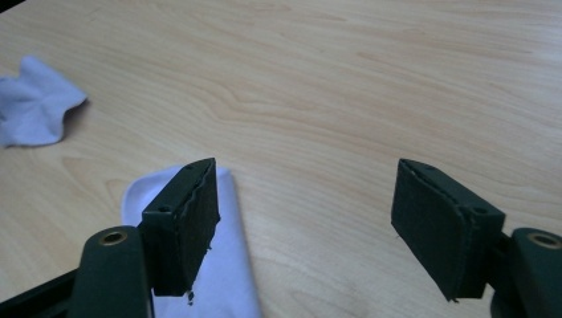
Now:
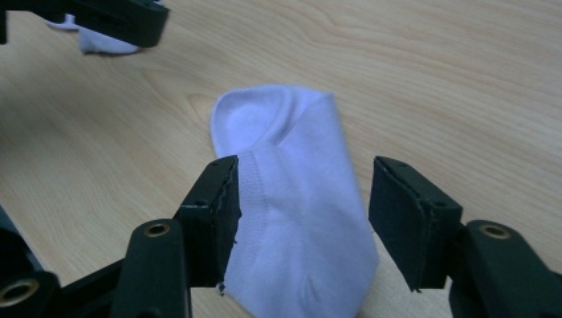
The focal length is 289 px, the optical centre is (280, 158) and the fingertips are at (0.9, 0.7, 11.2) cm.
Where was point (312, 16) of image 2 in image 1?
[219, 94]
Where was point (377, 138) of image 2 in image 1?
[269, 206]
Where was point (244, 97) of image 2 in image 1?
[154, 180]
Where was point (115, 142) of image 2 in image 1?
[32, 237]
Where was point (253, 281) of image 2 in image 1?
out of view
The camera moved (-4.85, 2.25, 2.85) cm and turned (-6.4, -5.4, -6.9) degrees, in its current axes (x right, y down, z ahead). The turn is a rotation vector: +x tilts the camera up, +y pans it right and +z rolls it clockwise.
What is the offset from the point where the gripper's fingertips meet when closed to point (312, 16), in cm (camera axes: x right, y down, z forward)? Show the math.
In image 1: (219, 94)
Lens distortion: small
Corrected for the turn = (219, 94) rotated by (6.4, 5.4, 6.9) degrees = (256, 55)
Parallax in x = 256 - 312 = -56 px
Pixels from centre = 256 - 280 = -24 px
Depth = (focal length * move right - pixels from centre * move ahead) / parallax = (289 * (-4.85) - (-24) * 2.85) / (-56) = (-1401.65 - (-68.4)) / (-56) = -1333.25 / (-56) = 23.8 cm
Right of the camera = (x - centre x) * depth / focal length = (312 - 280) * 23.8 / 289 = 2.6 cm
Down from the camera = (y - centre y) * depth / focal length = (16 - 158) * 23.8 / 289 = -11.7 cm
Offset = (right, down, depth) - fingertips = (2.6, -11.7, 23.8) - (0.9, 0.7, 11.2) = (1.7, -12.4, 12.6) cm
If I closed now, would that point be between the fingertips? no
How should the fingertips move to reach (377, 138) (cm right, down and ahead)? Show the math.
In image 1: (269, 206)
Lens distortion: small
Corrected for the turn = (269, 206) rotated by (6.4, 5.4, 6.9) degrees = (292, 173)
Parallax in x = 292 - 377 = -85 px
Pixels from centre = 292 - 280 = 12 px
Depth = (focal length * move right - pixels from centre * move ahead) / parallax = (289 * (-4.85) - 12 * 2.85) / (-85) = (-1401.65 - 34.2) / (-85) = -1435.85 / (-85) = 16.9 cm
Right of the camera = (x - centre x) * depth / focal length = (377 - 280) * 16.9 / 289 = 5.7 cm
Down from the camera = (y - centre y) * depth / focal length = (138 - 158) * 16.9 / 289 = -1.2 cm
Offset = (right, down, depth) - fingertips = (5.7, -1.2, 16.9) - (0.9, 0.7, 11.2) = (4.8, -1.9, 5.7) cm
If I closed now, would that point be between the fingertips? no
